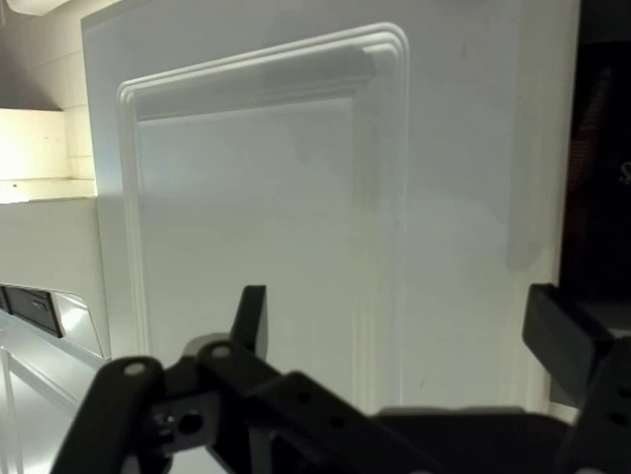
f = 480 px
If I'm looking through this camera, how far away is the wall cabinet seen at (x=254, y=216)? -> ~28.1 centimeters.
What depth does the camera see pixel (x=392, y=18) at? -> ~20.6 centimeters.
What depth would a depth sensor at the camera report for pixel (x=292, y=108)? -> ~25.1 centimeters.
